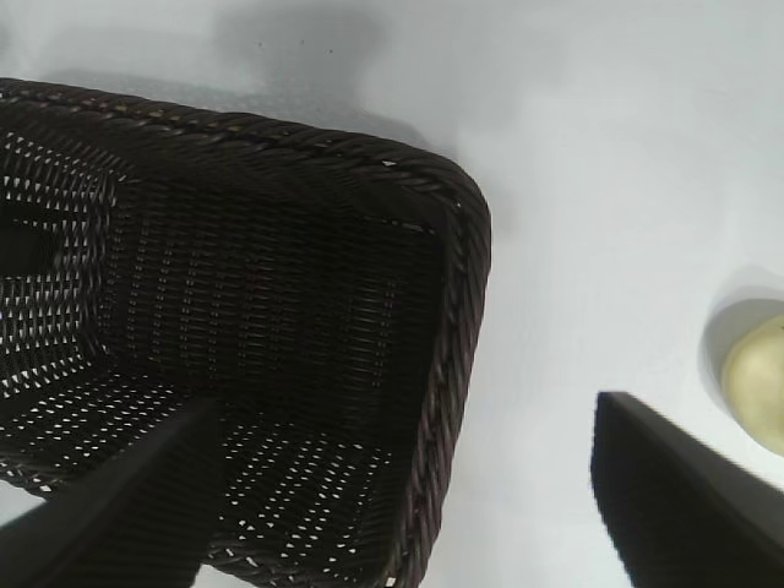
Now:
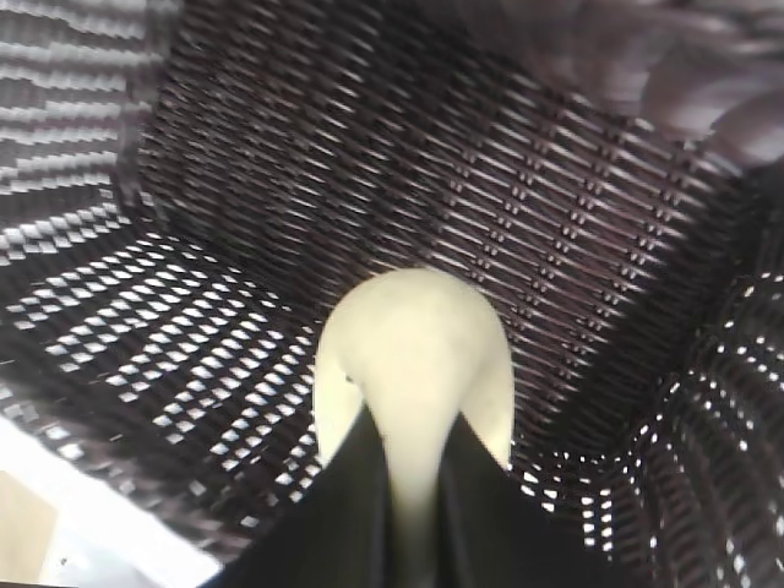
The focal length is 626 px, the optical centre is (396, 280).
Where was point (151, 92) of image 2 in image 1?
[104, 278]
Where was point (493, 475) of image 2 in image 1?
on the gripper
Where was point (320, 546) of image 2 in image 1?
on the gripper
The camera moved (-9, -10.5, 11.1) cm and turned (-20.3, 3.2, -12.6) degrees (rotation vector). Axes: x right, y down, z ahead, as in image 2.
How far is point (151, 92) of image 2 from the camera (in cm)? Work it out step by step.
Same point in image 1: (104, 278)
Lens distortion: small
Without the rotation = (104, 278) rotated by (20.3, -3.2, 12.6) degrees = (66, -34)
Shift in y = -34 - 92 = -126 px
Pixels from centre = -34 - 280 = -314 px
Depth = (focal length × move down - pixels from centre × move ahead) / shift = (626 × (-10.5) - (-314) × 11.1) / (-126) = (-6573 - (-3485.4)) / (-126) = -3087.6 / (-126) = 24.5 cm
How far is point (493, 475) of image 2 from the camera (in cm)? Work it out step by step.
Same point in image 1: it moves with the camera, so can't triangulate
Depth ≈ 8.7 cm
